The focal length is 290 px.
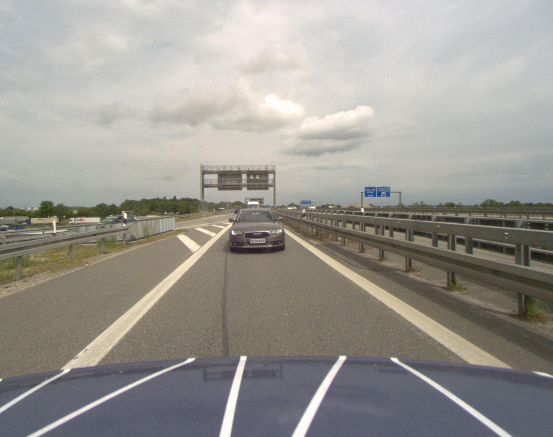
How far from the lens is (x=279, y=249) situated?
11451 millimetres

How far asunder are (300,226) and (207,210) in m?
43.9

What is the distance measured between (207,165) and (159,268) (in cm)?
5533

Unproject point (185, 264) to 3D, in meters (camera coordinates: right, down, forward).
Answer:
(-2.73, 1.34, 8.46)

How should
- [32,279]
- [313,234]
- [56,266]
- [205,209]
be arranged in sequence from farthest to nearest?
[205,209] → [313,234] → [56,266] → [32,279]

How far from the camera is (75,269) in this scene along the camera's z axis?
7.64 metres

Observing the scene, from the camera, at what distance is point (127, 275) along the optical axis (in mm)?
7031

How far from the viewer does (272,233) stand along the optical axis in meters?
11.1

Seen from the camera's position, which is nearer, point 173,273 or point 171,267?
point 173,273

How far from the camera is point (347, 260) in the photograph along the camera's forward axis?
9.11 meters

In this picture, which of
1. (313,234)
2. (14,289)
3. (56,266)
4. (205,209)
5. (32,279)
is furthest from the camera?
(205,209)

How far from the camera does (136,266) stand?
8039 millimetres

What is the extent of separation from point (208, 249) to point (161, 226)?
679 centimetres

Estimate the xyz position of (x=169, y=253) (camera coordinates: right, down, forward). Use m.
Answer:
(-3.92, 1.25, 10.34)

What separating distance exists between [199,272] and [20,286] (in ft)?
13.3

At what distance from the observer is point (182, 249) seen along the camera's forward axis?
11.4 metres

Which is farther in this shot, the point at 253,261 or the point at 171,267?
the point at 253,261

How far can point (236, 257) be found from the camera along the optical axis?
9.56 m

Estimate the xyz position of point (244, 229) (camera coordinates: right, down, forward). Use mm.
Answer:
(-1298, 423, 11070)

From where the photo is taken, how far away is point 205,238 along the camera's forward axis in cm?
1516

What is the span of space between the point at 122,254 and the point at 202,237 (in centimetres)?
552

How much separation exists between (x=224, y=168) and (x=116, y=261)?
5517 cm

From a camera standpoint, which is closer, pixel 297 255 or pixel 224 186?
pixel 297 255
